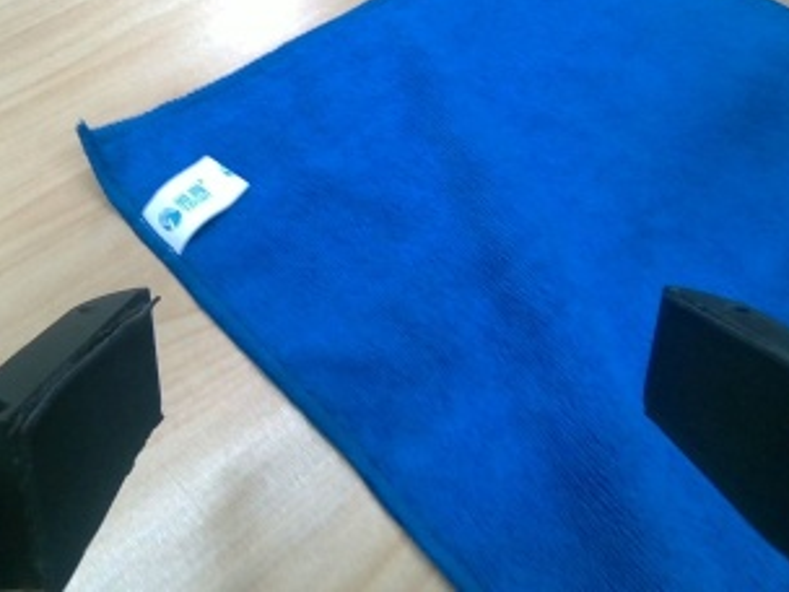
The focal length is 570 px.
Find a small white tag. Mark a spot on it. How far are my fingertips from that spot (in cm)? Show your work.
Where the fingertips would meet: pixel (388, 317), depth ≈ 11.4 cm
Small white tag: pixel (203, 190), depth ≈ 19.4 cm
Ahead = object depth − fingertip depth = 19.4 − 11.4 = 8.0 cm
Right of the fingertips ≈ -5.7 cm
Down from the fingertips ≈ -3.8 cm
Distance = √(ahead² + right² + down²) = √(8.0² + (-5.7)² + (-3.8)²) = 10.5 cm
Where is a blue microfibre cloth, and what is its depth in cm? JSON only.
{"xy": [543, 144], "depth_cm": 21.4}
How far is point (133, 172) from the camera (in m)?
0.197
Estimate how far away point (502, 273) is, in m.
0.186
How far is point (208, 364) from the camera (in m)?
0.168
